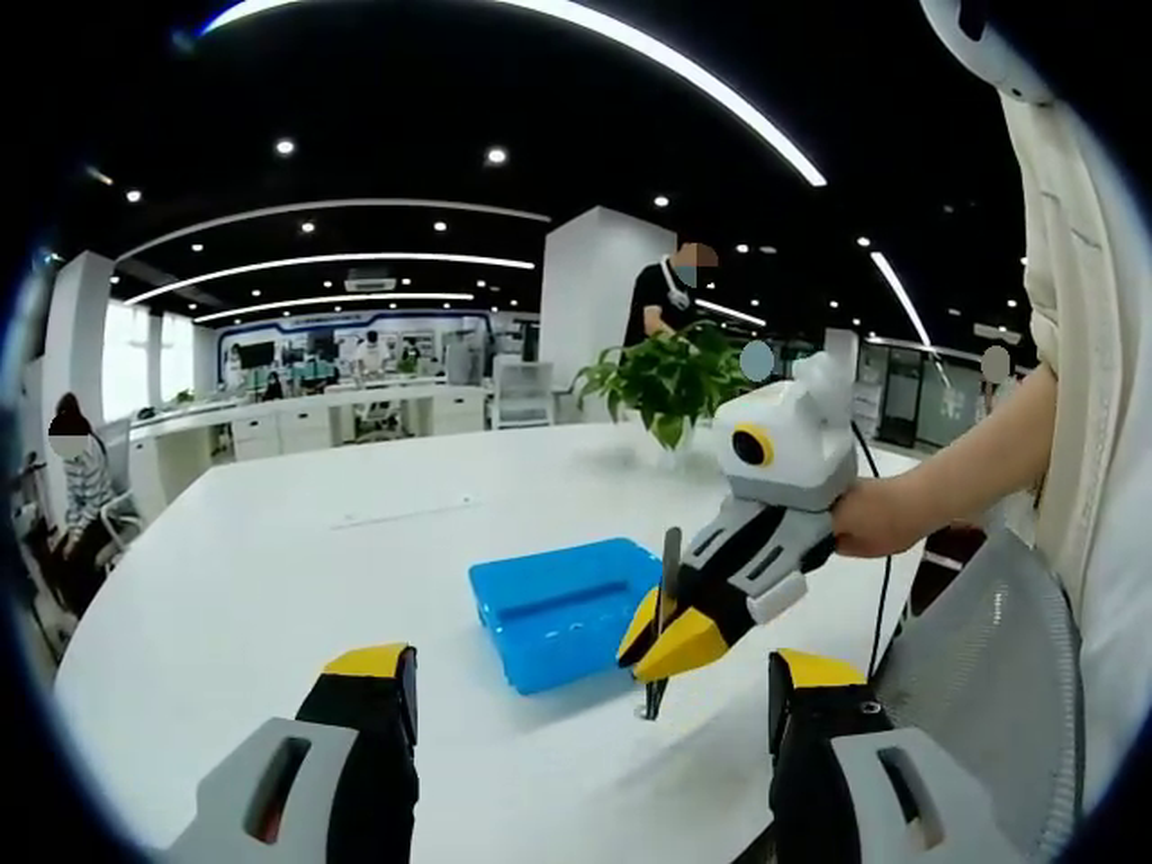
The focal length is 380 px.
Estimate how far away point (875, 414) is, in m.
4.548
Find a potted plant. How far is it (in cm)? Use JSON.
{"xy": [674, 378], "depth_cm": 71.0}
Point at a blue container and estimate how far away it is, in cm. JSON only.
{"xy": [558, 611], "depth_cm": 34.1}
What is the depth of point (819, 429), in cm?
17.6
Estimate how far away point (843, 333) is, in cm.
450.4
